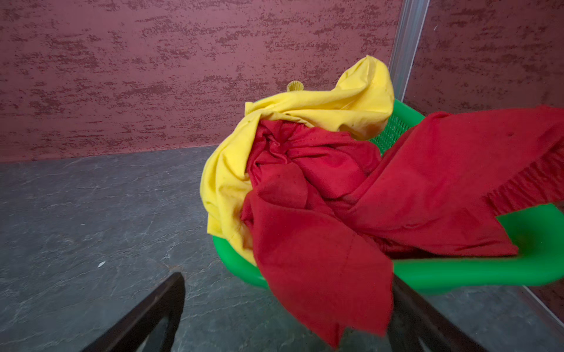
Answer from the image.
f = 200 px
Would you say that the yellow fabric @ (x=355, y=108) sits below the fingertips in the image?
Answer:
no
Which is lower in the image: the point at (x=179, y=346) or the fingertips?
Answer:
the point at (x=179, y=346)
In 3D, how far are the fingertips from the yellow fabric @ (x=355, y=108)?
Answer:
163 mm
